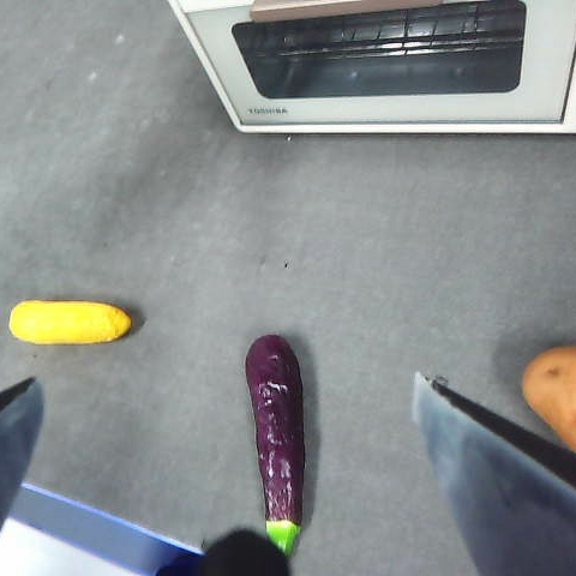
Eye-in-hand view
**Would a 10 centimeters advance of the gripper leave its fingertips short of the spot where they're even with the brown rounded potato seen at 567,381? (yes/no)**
Yes.

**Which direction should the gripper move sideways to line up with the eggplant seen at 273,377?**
Right.

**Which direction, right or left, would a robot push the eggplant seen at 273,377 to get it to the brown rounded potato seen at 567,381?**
Right.

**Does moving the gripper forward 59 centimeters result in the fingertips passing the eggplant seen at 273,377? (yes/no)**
Yes.

